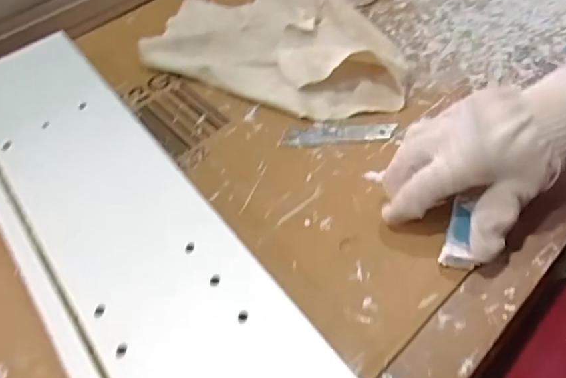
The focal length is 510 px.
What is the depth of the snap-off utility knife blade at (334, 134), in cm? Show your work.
Edges: (284, 137), (396, 129)
Real size ~ 9.9 cm
Size in pixels = sqrt((396 - 284)**2 + (137 - 129)**2) = 112 px
Depth = focal length * real size / size in pixels = 510 * 9.9 / 112 = 45.1 cm
